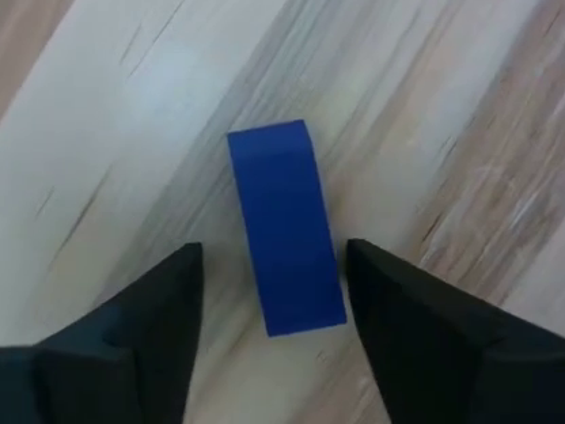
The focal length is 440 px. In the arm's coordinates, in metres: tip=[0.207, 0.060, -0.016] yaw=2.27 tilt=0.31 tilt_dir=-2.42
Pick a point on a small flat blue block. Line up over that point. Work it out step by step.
Small flat blue block: pixel (287, 227)
Where the gripper would land: (273, 260)
Offset right in the image ≈ 0.002 m
Offset up in the image ≈ 0.010 m
Image right, in the arm's axes = (cos(yaw), sin(yaw)) = (cos(2.27), sin(2.27)) = (-0.644, 0.765)
Image up, in the arm's axes = (-sin(yaw), cos(yaw)) = (-0.765, -0.644)
Move = offset right × image right + offset up × image up = 0.002 × (-0.644, 0.765) + 0.010 × (-0.765, -0.644) = (-0.009, -0.005) m
New position = tip + move = (0.207, 0.060) + (-0.009, -0.005) = (0.198, 0.055) m
Length of the move = √((-0.009)² + (-0.005)²) = 0.010 m
Already lined up (within 0.02 m)? 0.010 < 0.02, so yes
